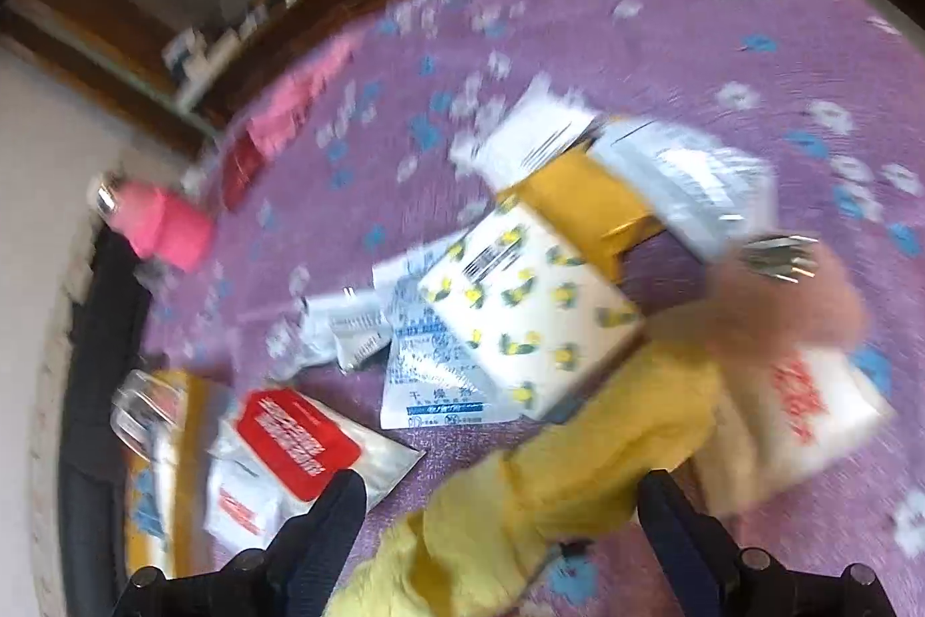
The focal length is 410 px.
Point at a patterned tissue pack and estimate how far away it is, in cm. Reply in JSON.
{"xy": [537, 318], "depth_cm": 14.5}
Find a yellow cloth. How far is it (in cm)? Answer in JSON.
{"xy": [456, 561], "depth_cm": 11.9}
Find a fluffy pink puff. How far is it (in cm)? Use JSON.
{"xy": [760, 318], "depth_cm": 10.7}
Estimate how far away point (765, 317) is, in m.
0.106
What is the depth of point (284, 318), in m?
0.260
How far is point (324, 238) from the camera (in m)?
0.271
